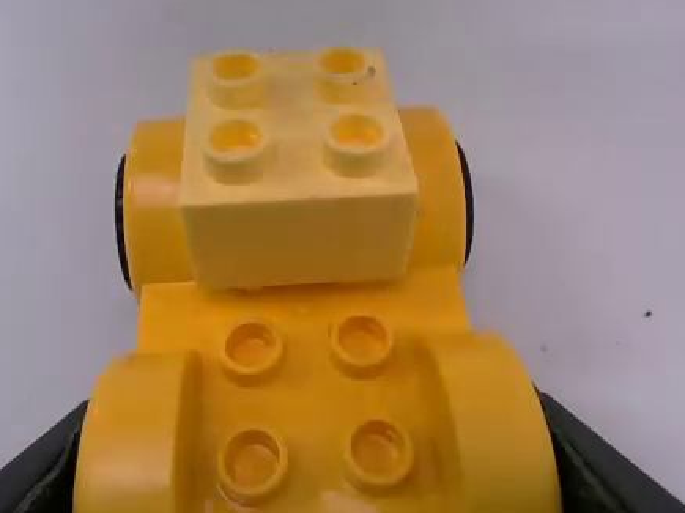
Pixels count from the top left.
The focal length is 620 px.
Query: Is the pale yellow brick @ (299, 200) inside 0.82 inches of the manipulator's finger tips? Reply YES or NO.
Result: NO.
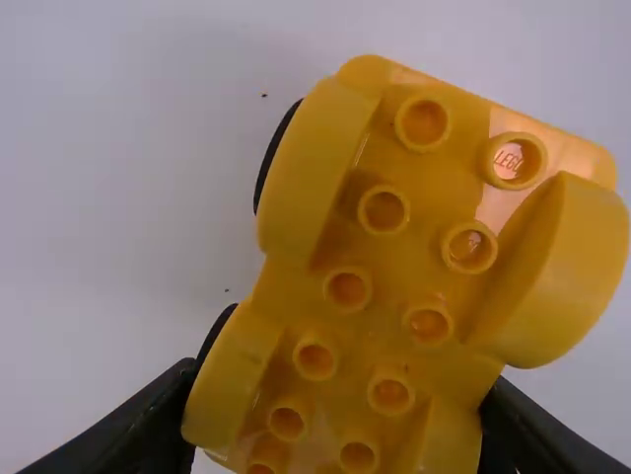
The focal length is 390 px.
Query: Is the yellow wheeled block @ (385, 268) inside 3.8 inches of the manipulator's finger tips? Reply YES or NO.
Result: YES.
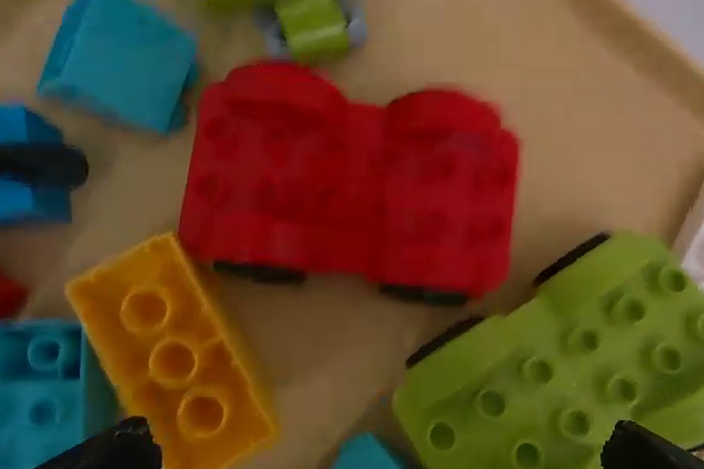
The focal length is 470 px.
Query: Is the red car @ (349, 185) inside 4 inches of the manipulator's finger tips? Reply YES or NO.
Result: YES.
